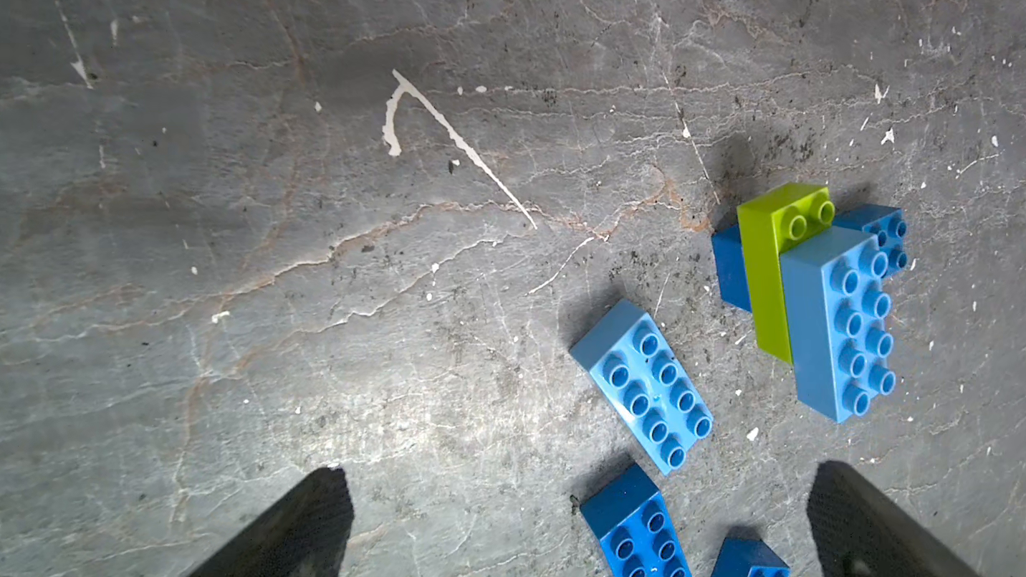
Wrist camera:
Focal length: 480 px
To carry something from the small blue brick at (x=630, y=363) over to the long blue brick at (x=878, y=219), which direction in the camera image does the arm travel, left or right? right
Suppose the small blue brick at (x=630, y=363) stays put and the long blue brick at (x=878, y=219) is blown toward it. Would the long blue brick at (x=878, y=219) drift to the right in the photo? no
